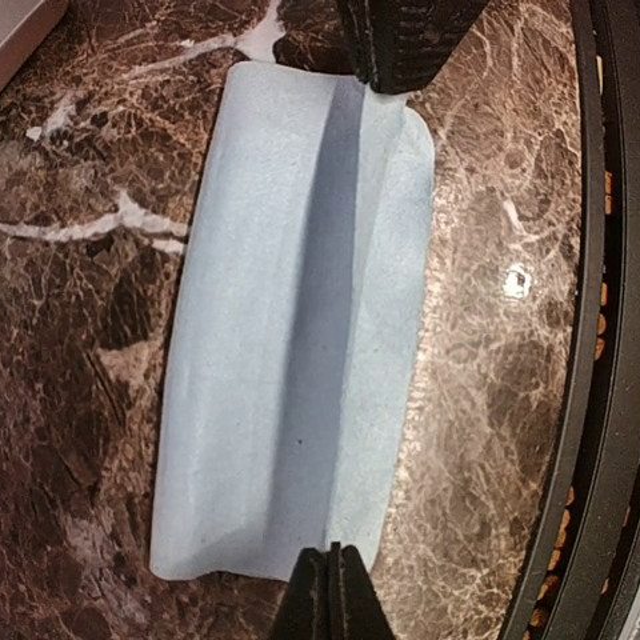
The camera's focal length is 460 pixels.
- Depth of the light blue cloth from the viewer? In inches, please. Tell me briefly.
- Roughly 5 inches from the viewpoint.
- check: width of the light blue cloth < 4 inches? (yes/no)
- yes
